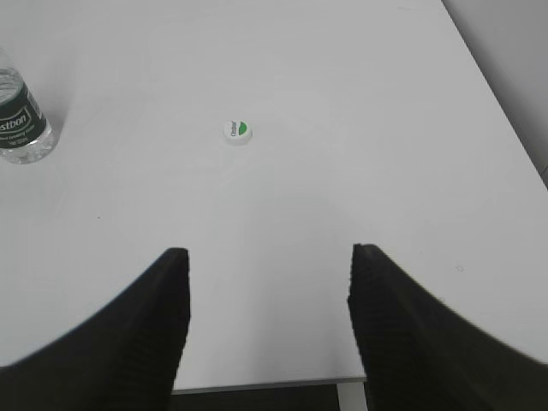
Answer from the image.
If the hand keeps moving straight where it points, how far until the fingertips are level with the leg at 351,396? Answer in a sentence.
Moving straight along its axis, the tool tip reaches the level of the leg at 351,396 after 5.2 in.
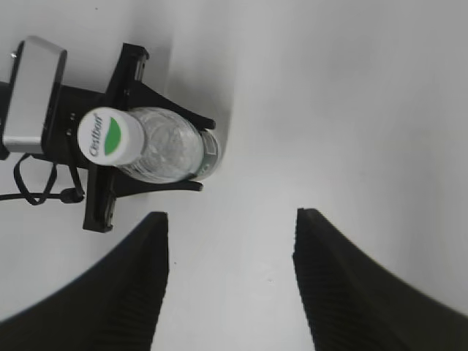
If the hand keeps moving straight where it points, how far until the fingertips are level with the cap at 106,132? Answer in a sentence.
Moving straight along its axis, the tool tip reaches the level of the cap at 106,132 after 3.3 in.
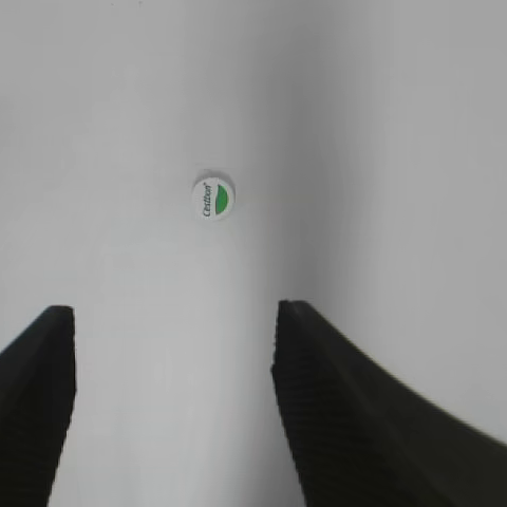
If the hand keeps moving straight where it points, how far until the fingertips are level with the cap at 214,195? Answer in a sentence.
Moving straight along its axis, the tool tip reaches the level of the cap at 214,195 after 9.6 in.
